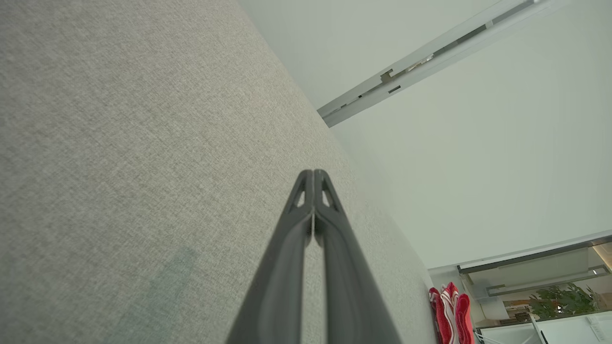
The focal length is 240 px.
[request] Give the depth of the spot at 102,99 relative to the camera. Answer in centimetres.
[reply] 13.7 cm.
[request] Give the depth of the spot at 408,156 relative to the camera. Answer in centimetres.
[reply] 78.9 cm.
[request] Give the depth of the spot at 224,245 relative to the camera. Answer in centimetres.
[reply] 16.7 cm.
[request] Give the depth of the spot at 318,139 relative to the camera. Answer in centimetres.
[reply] 35.9 cm.
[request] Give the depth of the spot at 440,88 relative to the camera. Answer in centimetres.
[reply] 64.0 cm.
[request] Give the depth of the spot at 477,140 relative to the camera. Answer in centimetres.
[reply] 71.7 cm.
